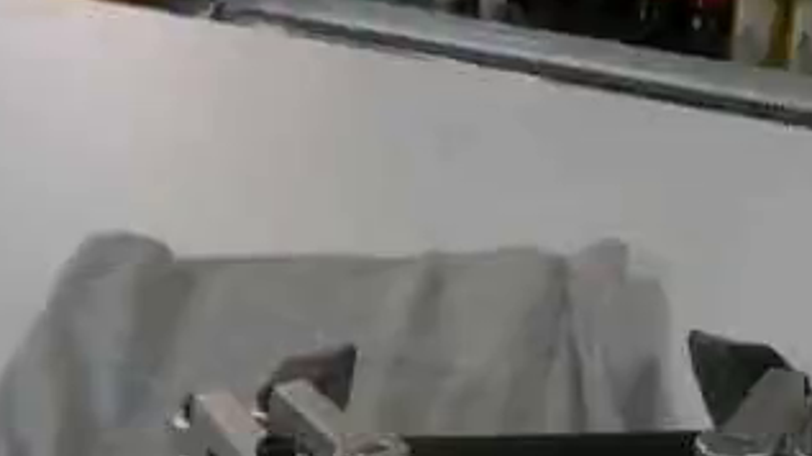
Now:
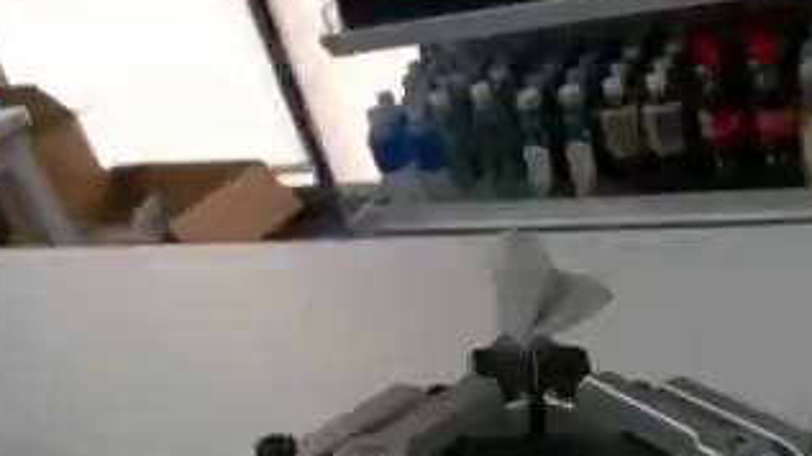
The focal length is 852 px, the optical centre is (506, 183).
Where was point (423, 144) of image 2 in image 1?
out of view
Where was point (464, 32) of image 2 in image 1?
out of view
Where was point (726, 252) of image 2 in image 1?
[644, 138]
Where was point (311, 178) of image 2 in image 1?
out of view
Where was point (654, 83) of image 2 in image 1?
out of view
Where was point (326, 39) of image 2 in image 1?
out of view
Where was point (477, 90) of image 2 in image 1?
out of view
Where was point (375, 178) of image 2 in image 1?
out of view
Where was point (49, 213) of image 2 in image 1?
out of view
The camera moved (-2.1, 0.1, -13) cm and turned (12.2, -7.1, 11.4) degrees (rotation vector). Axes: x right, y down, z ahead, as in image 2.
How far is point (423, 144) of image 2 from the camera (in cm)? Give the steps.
Same point in image 1: out of view, so can't triangulate
Estimated depth: about 144.0 cm
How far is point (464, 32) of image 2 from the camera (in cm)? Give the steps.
Same point in image 1: out of view, so can't triangulate
Estimated depth: about 129.5 cm
